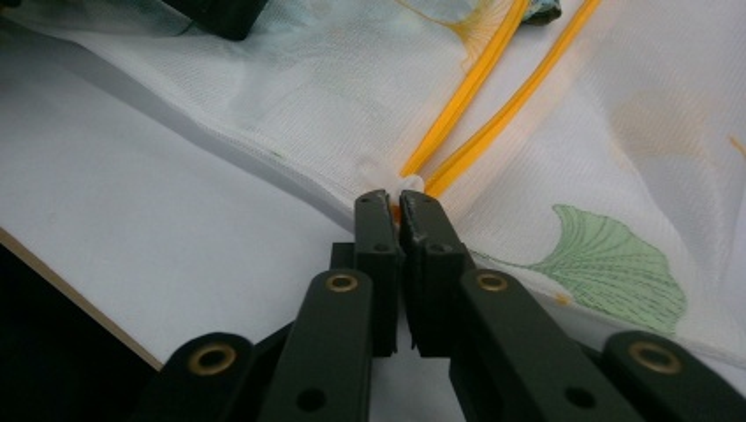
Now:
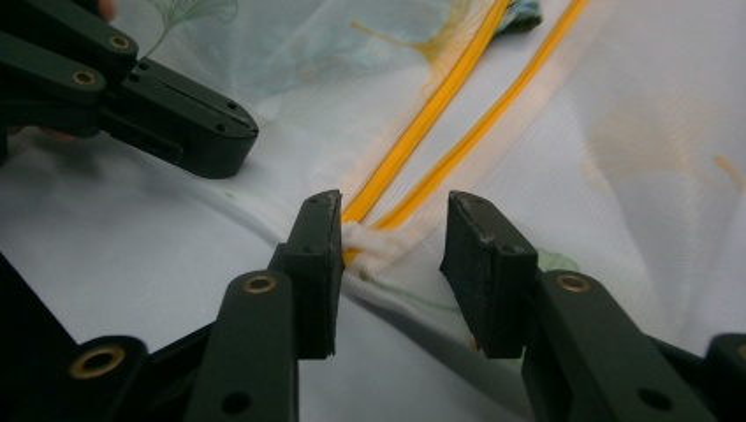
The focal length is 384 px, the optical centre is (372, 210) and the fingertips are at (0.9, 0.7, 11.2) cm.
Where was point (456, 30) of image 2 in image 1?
[484, 15]
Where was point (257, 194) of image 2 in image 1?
[305, 155]
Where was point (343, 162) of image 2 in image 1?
[392, 125]
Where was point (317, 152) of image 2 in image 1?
[362, 116]
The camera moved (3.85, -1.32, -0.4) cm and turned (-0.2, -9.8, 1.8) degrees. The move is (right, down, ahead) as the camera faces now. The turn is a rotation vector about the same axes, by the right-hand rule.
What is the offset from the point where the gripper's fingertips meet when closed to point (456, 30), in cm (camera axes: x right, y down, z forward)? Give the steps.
Match in image 1: (484, 15)
Lens distortion: small
Corrected for the turn = (484, 15) rotated by (0.2, 9.8, -1.8) degrees = (553, -5)
Disparity in x = 553 − 456 = 97 px
Pixels from centre = 553 − 372 = 181 px
Depth = (focal length × move right − pixels from centre × move ahead) / disparity = (384 × 3.85 − 181 × (-0.4)) / 97 = (1478.4 − (-72.4)) / 97 = 1550.8 / 97 = 16.0 cm
Right of the camera = (x − centre x) × depth / focal length = (456 − 372) × 16.0 / 384 = 3.5 cm
Down from the camera = (y − centre y) × depth / focal length = (30 − 210) × 16.0 / 384 = -7.5 cm
Offset = (right, down, depth) − fingertips = (3.5, -7.5, 16.0) − (0.9, 0.7, 11.2) = (2.6, -8.2, 4.8) cm
Would the fingertips close on that exact spot? no
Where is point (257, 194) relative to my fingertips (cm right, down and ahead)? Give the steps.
Match in image 1: (305, 155)
Lens distortion: small
Corrected for the turn = (305, 155) rotated by (0.2, 9.8, -1.8) degrees = (370, 156)
Disparity in x = 370 − 257 = 113 px
Pixels from centre = 370 − 372 = -2 px
Depth = (focal length × move right − pixels from centre × move ahead) / disparity = (384 × 3.85 − (-2) × (-0.4)) / 113 = (1478.4 − 0.8) / 113 = 1477.6 / 113 = 13.1 cm
Right of the camera = (x − centre x) × depth / focal length = (257 − 372) × 13.1 / 384 = -3.9 cm
Down from the camera = (y − centre y) × depth / focal length = (194 − 210) × 13.1 / 384 = -0.5 cm
Offset = (right, down, depth) − fingertips = (-3.9, -0.5, 13.1) − (0.9, 0.7, 11.2) = (-4.8, -1.2, 1.9) cm
Would the fingertips close on that exact spot? no
